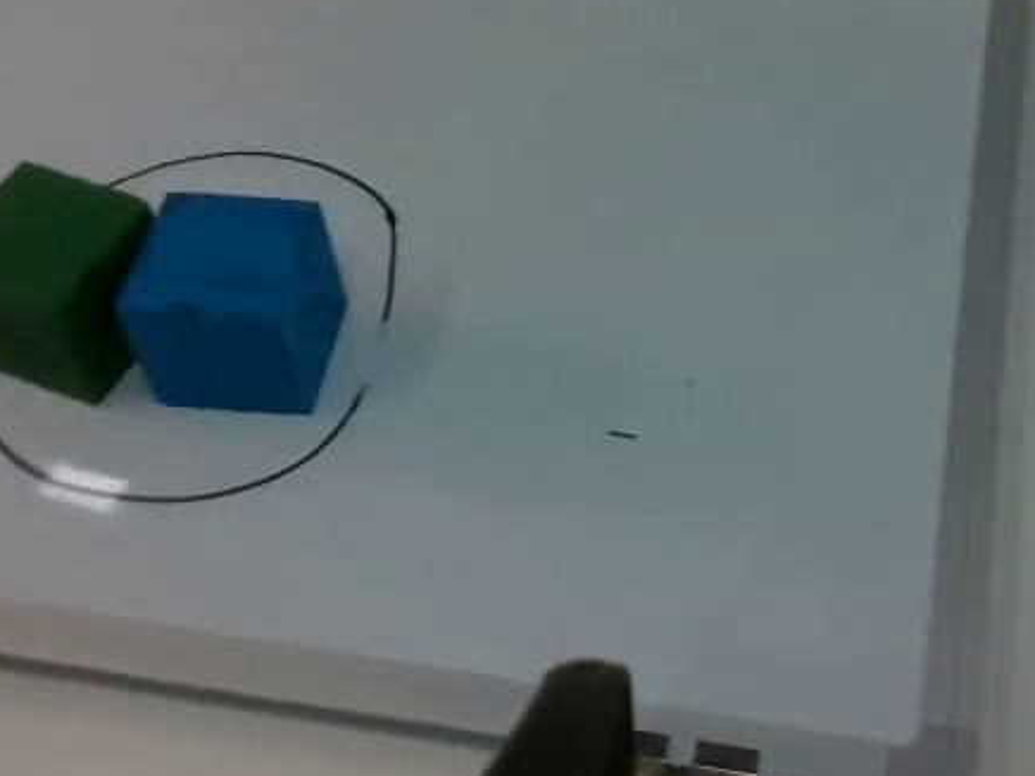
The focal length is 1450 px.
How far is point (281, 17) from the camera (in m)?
0.603
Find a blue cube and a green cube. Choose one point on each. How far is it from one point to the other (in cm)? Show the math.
Blue cube: at (231, 301), depth ≈ 43.3 cm
Green cube: at (36, 265), depth ≈ 44.6 cm
Offset across the image ≈ 6.4 cm
Depth offset = 44.6 - 43.3 = 1.3 cm
Distance = sqrt(offset across the image^2 + depth offset^2) = sqrt(6.4^2 + 1.3^2) = 6.5 cm
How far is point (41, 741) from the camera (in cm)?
40.4
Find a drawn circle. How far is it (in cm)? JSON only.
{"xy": [132, 448], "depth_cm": 46.1}
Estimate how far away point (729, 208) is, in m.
0.533
